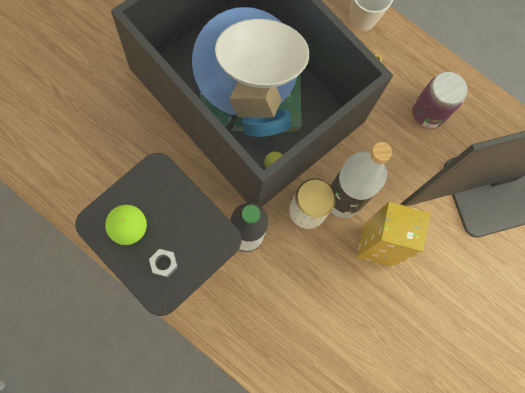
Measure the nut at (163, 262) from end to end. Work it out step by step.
Real size ≈ 4.2 cm
Opposite edges: (152, 273), (173, 254)
Size in the image = √((173 − 152)² + (273 − 254)²) = 28 px
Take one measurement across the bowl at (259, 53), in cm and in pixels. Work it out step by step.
Real size ≈ 16.6 cm
Opposite edges: (216, 53), (308, 53)
Size in the image = 308 − 216 = 92 px
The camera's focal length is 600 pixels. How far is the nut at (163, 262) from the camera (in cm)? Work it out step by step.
Depth = focal length × real size / size in the image = 600 × 4.2 / 28 = 90.0 cm
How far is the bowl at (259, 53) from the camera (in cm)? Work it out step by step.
Depth = focal length × real size / size in the image = 600 × 16.6 / 92 = 108.3 cm
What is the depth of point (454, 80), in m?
1.152
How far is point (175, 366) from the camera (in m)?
1.789
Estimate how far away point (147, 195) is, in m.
0.976
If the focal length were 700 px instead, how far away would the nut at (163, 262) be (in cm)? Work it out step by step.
Depth = focal length × real size / size in the image = 700 × 4.2 / 28 = 105.0 cm
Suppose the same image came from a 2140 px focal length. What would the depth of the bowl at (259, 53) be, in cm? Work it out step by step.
Depth = focal length × real size / size in the image = 2140 × 16.6 / 92 = 386.1 cm
